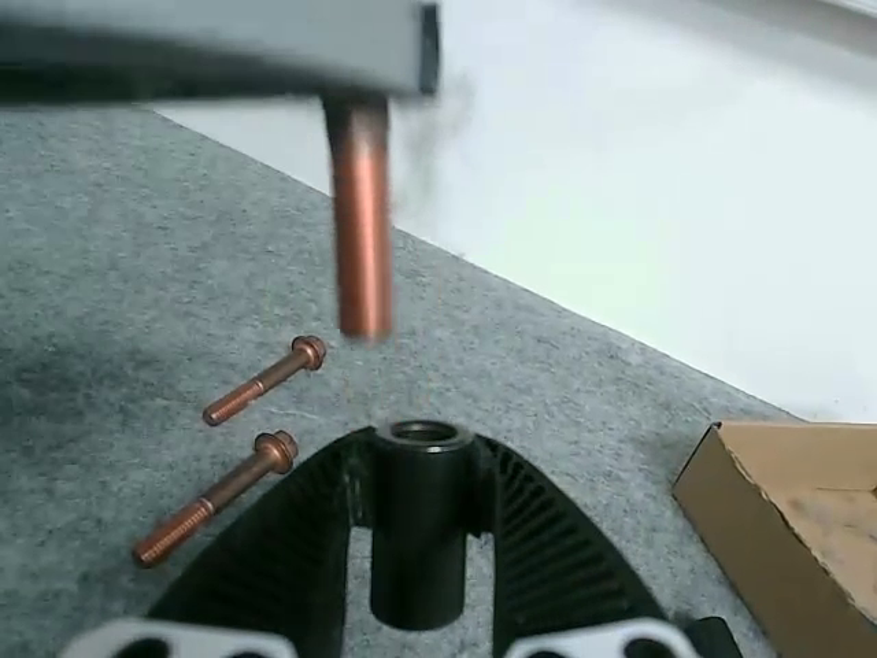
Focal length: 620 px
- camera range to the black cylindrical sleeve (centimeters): 11.4
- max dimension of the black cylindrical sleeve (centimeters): 3.9
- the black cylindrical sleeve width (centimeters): 1.7
